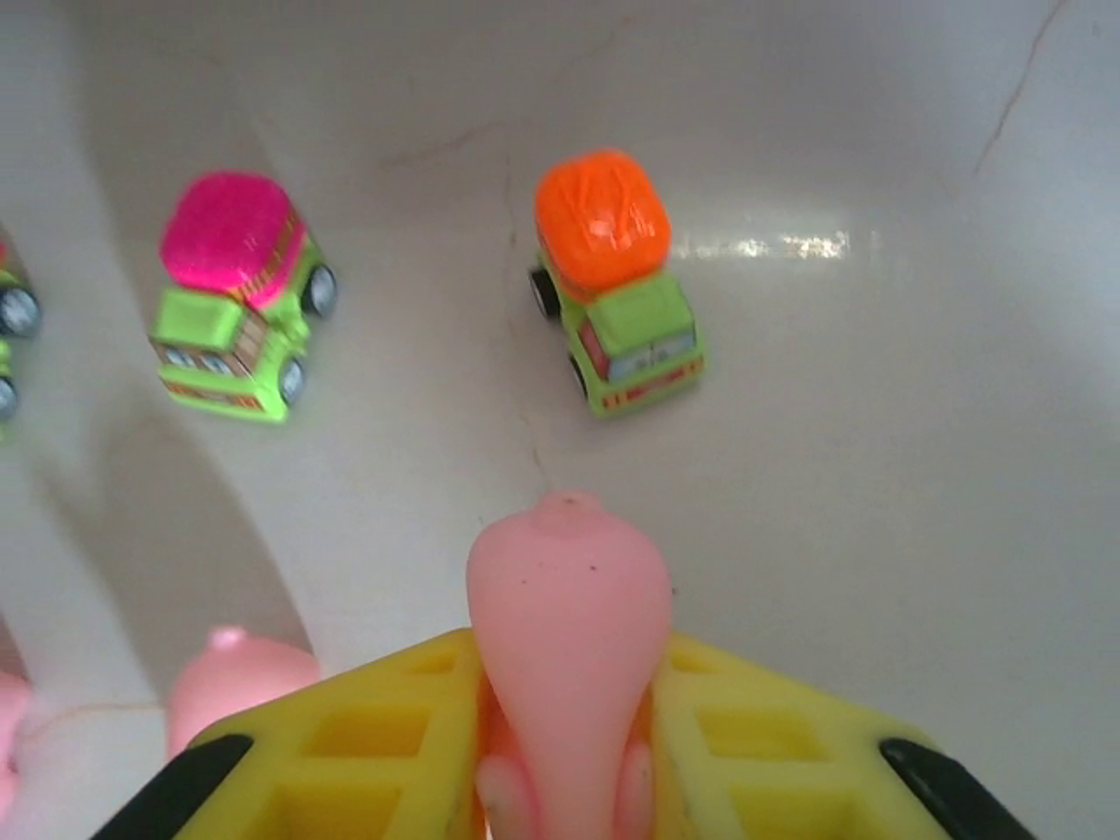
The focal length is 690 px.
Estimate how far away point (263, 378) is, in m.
0.15
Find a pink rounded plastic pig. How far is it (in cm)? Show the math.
Location: (569, 590)
Opposite edges: (483, 666), (657, 666)
Span in pixels = 657 - 483 = 174 px
Physical span: about 1.9 cm
Distance = focal length * physical span / span in pixels = 690 * 1.9 / 174 = 7.5 cm
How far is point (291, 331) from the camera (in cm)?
16.3
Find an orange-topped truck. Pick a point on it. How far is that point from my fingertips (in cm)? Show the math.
Where the fingertips would meet: pixel (566, 666), depth: about 9.4 cm
Orange-topped truck: pixel (601, 280), depth: about 14.0 cm
Ahead = object depth - fingertip depth = 14.0 - 9.4 = 4.6 cm
Right of the fingertips: about 0.8 cm
Down from the fingertips: about -6.2 cm
Total distance = sqrt(ahead^2 + right^2 + down^2) = sqrt(4.6^2 + 0.8^2 + (-6.2)^2) = 7.8 cm
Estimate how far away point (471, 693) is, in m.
0.07
